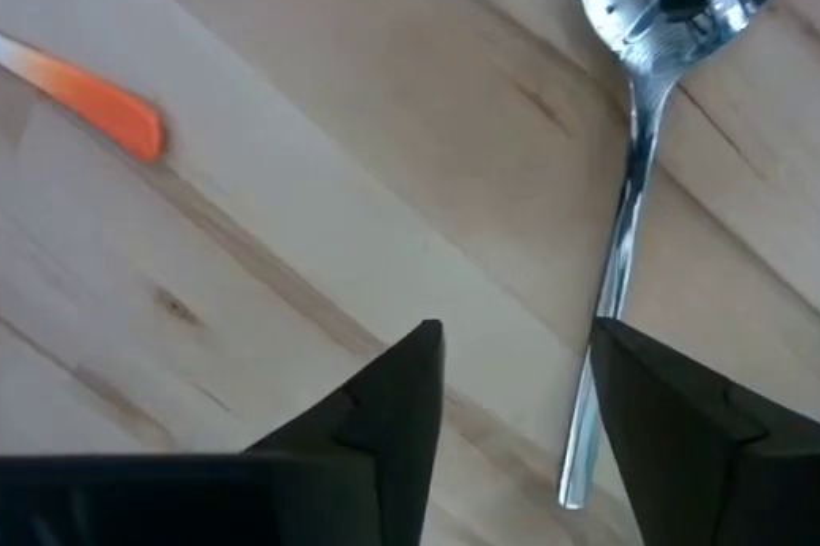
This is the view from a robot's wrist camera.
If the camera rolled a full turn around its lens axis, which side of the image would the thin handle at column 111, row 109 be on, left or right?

Left

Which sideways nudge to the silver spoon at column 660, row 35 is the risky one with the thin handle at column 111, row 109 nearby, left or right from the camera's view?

Left

